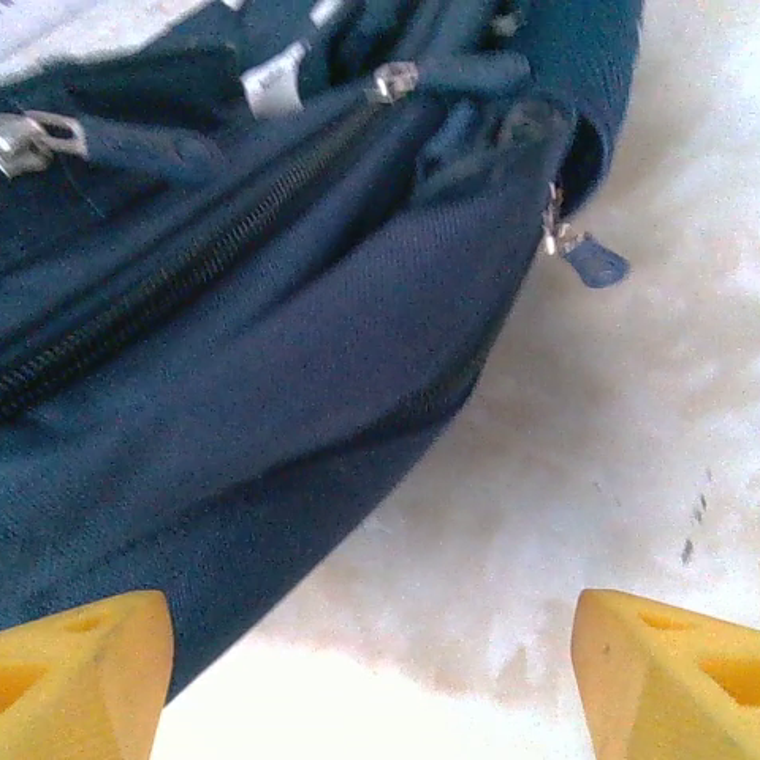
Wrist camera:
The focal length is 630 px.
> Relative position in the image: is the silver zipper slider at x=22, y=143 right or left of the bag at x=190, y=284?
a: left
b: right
a
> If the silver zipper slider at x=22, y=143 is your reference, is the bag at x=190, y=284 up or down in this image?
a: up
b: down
b
